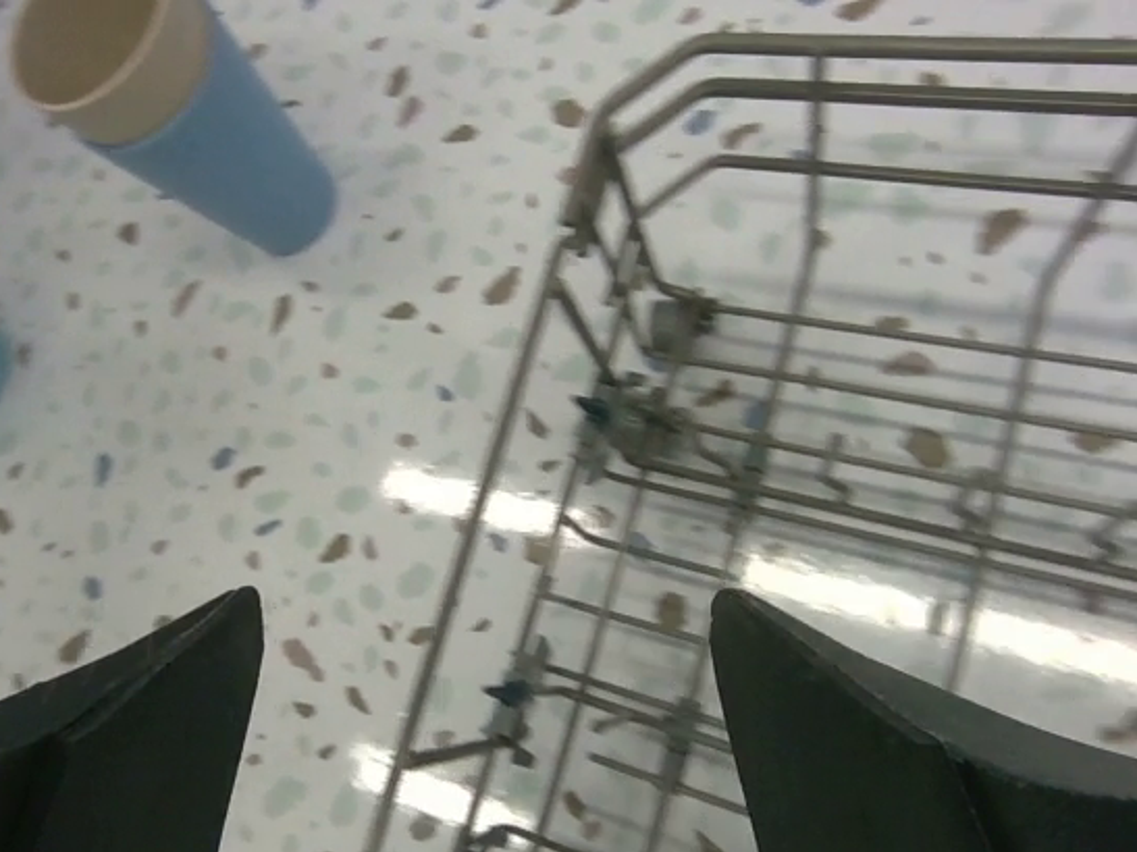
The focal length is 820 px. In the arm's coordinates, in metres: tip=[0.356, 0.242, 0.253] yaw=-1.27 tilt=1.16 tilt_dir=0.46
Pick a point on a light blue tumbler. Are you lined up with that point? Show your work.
Light blue tumbler: pixel (146, 77)
Going straight down, the gripper lands at: (673, 678)
Gap right in the image ≈ -0.177 m
Gap up in the image ≈ 0.237 m
Image right, in the arm's axes = (cos(yaw), sin(yaw)) = (cos(-1.27), sin(-1.27)) = (0.296, -0.955)
Image up, in the arm's axes = (-sin(yaw), cos(yaw)) = (0.955, 0.296)
Move = gap right * image right + gap up * image up = -0.177 * (0.296, -0.955) + 0.237 * (0.955, 0.296) = (0.174, 0.239) m
Target = tip + move = (0.356, 0.242) + (0.174, 0.239) = (0.530, 0.481) m
Length of the move = sqrt(0.174^2 + 0.239^2) = 0.296 m
Lined up (within 0.02 m)? 0.296 >= 0.02, so no
